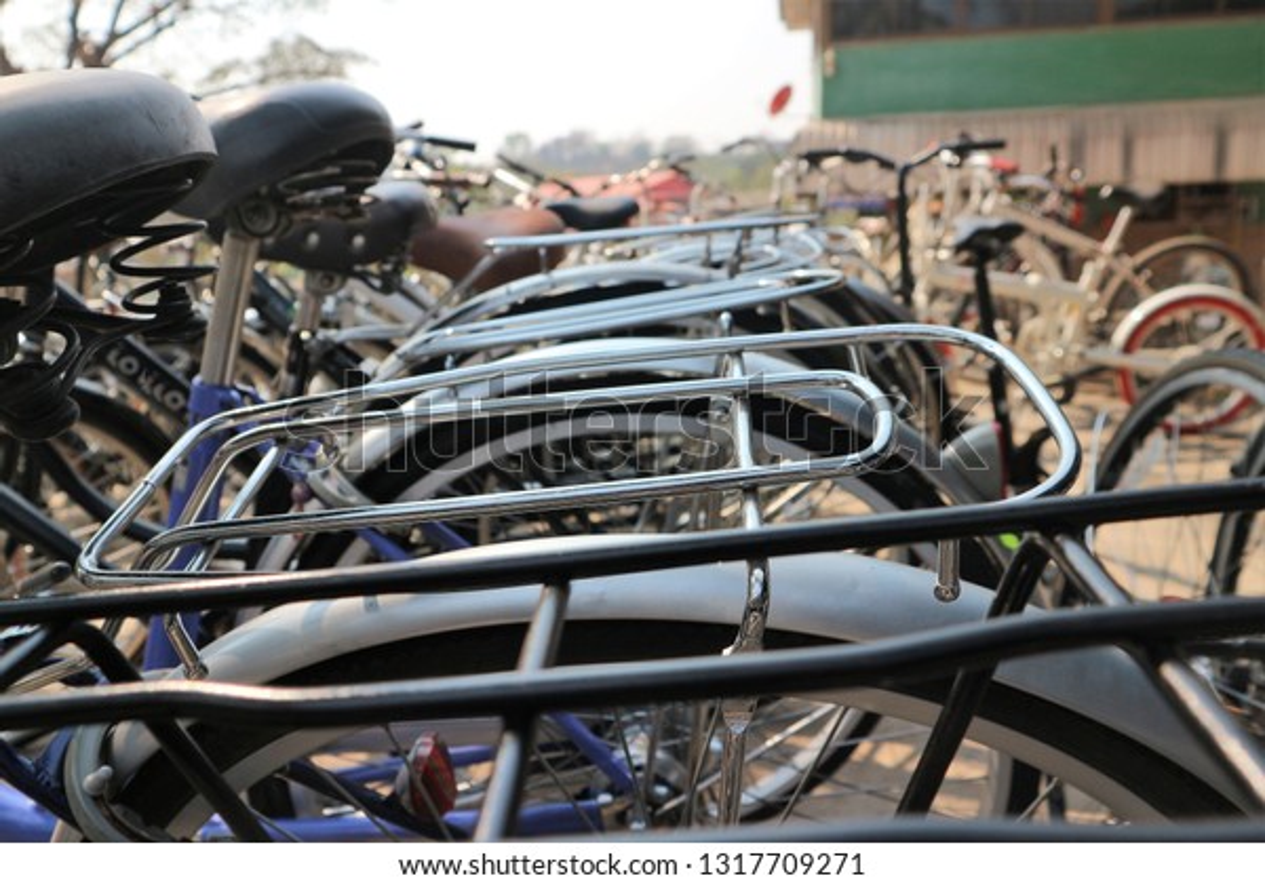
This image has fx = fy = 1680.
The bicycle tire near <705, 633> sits 25.3 inches from the camera.
